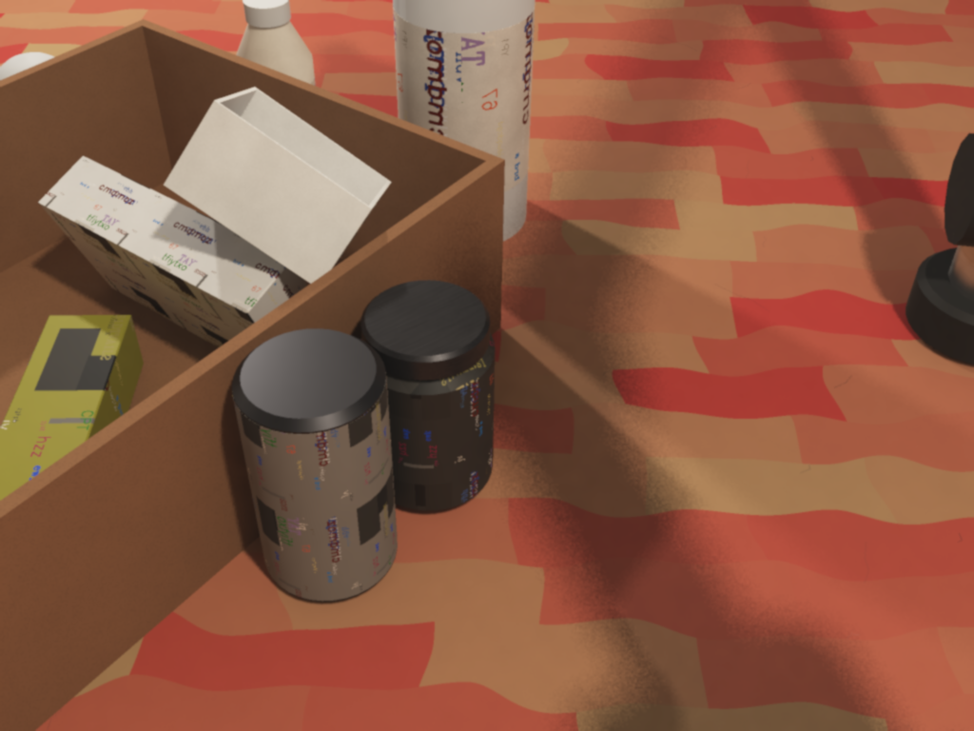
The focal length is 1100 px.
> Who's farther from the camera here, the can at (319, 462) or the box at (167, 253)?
the box
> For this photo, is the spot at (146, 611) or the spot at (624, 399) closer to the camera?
the spot at (146, 611)
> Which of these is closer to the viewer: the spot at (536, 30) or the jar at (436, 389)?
the jar at (436, 389)
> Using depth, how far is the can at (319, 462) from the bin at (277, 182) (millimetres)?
158 mm
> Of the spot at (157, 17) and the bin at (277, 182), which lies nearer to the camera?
the bin at (277, 182)
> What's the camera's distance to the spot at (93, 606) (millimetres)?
475 mm
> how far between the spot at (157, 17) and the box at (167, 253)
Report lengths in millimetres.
522 mm
